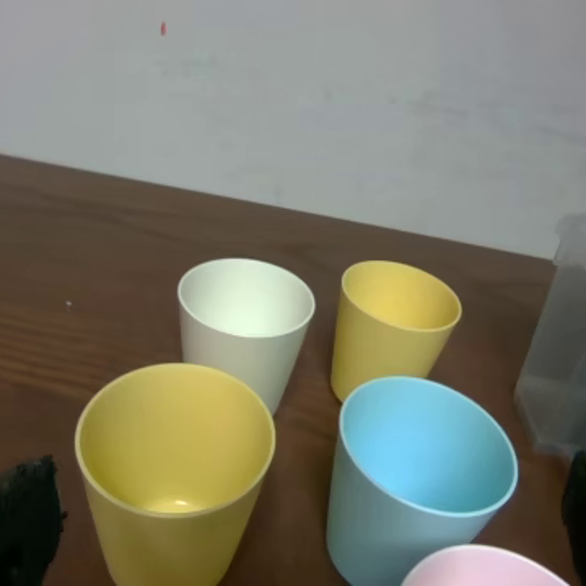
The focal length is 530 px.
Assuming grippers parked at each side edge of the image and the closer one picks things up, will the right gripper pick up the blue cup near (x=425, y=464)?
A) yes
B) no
A)
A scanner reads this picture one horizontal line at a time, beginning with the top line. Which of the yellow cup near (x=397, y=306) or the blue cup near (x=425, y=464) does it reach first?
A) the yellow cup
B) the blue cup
A)
